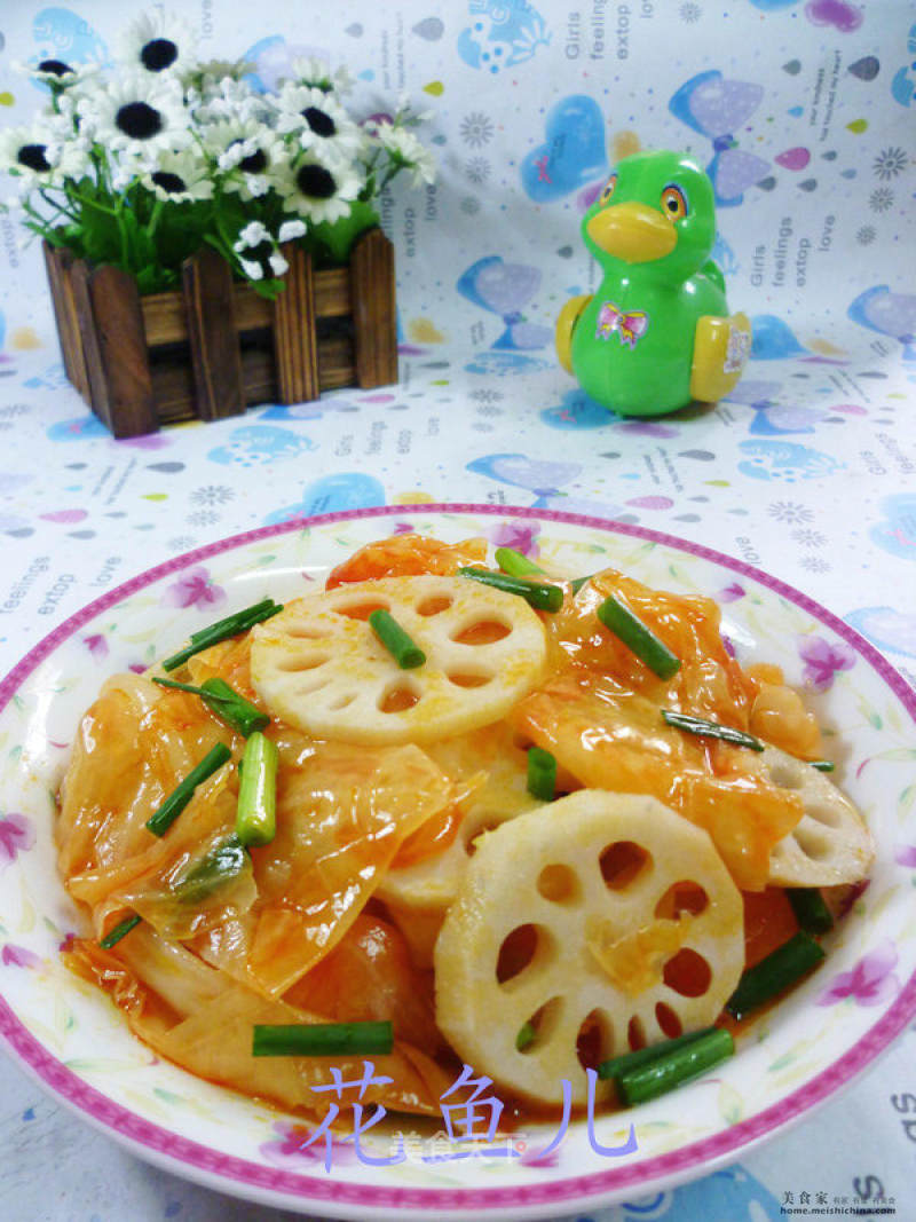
The chopped green onion @ (323, 1040) — how long is it?
=> Around 2.6 cm.
How much does the green duck toy @ (654, 293) measure along its longest side?
=> Around 9.4 cm.
How long does the wooden planter box @ (222, 336) measure from end to end?
=> Around 12.3 cm.
i need the depth for the green duck toy @ (654, 293)
=> Around 57.4 cm.
